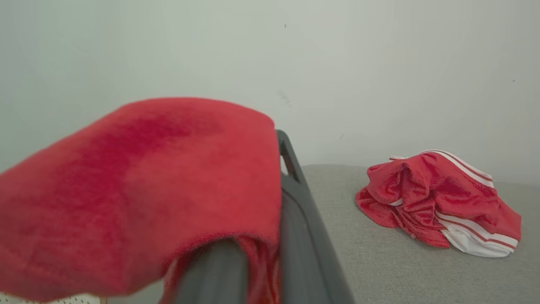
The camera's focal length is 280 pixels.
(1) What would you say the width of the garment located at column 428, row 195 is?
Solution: roughly 11.7 centimetres
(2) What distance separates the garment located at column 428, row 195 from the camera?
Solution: roughly 37.1 centimetres
